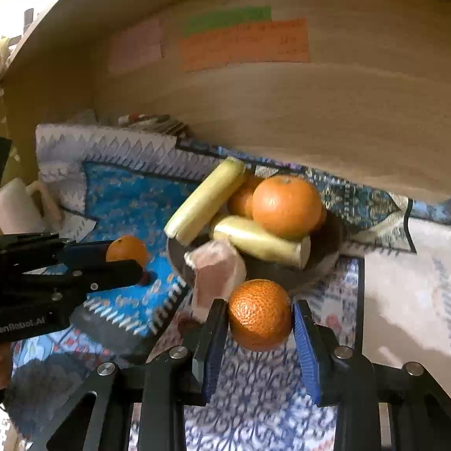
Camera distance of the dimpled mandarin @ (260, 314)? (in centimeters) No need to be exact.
Approx. 11 centimeters
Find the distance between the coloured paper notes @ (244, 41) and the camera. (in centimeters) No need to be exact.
Approx. 24 centimeters
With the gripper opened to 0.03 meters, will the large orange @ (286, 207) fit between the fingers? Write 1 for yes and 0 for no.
0
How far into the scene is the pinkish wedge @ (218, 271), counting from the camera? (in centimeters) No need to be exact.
Approx. 20 centimeters
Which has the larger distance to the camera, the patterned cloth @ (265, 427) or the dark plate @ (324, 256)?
The dark plate
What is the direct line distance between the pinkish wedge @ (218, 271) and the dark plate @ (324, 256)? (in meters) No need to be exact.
Approx. 0.11 meters
